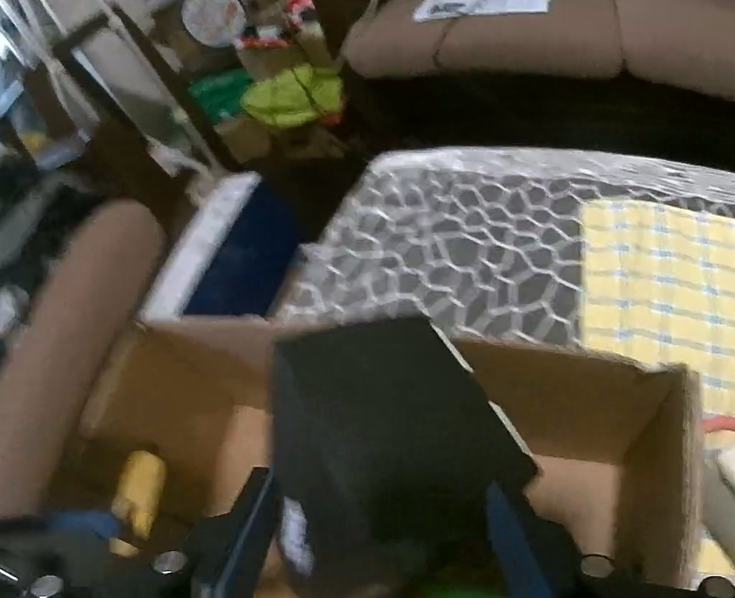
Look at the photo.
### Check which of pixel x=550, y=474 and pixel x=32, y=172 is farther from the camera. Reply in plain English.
Between pixel x=550, y=474 and pixel x=32, y=172, the greater distance from the camera belongs to pixel x=32, y=172.

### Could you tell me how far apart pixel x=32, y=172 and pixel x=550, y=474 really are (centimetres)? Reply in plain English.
The real-world distance between pixel x=32, y=172 and pixel x=550, y=474 is approximately 101.8cm.

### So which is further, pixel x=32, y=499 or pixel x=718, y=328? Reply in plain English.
Of pixel x=32, y=499 and pixel x=718, y=328, the more distant from the viewpoint is pixel x=32, y=499.

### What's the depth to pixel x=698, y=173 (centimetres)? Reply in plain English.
The distance between the lens and pixel x=698, y=173 is 37.3cm.

